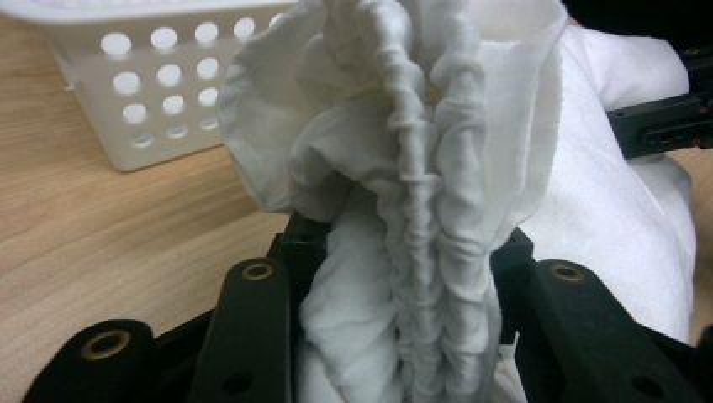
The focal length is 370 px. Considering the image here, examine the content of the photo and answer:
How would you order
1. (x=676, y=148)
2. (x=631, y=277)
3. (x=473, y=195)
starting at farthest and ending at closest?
(x=676, y=148) > (x=631, y=277) > (x=473, y=195)

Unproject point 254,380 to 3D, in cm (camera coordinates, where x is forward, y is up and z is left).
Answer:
(4.9, -2.4, 1.4)

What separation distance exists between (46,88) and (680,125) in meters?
0.300

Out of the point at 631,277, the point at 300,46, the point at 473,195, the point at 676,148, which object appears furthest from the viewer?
the point at 676,148

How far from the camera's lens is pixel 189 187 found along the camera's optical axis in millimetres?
174

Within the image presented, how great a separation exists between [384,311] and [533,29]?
0.198ft

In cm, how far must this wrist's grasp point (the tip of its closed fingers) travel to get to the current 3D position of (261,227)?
7.9

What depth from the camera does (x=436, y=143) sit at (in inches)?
2.44

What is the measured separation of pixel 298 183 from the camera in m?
0.084

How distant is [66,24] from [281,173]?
0.076 metres

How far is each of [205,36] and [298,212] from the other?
0.281ft

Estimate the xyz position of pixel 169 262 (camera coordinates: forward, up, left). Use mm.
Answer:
(152, -25, 78)

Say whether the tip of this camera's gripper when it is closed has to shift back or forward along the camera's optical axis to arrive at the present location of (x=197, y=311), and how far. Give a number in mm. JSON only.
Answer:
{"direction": "forward", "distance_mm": 30}

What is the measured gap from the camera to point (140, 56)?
0.409ft

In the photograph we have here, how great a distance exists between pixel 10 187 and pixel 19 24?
0.112 m

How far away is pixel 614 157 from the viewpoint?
0.472 ft

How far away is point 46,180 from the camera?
157 millimetres

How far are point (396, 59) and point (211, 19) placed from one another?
0.097m

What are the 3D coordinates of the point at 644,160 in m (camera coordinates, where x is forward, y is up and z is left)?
(0.178, 0.020, -0.141)

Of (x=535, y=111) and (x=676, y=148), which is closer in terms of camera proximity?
(x=535, y=111)

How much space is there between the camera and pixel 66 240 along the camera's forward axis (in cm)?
14.6

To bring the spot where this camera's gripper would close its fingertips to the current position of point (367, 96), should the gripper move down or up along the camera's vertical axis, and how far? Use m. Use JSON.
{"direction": "up", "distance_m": 0.029}

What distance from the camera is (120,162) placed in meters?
0.161

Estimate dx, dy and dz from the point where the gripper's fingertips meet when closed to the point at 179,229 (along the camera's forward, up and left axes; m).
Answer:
(0.047, -0.005, 0.088)

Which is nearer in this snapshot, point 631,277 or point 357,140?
point 357,140

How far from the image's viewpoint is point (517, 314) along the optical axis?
0.248 ft
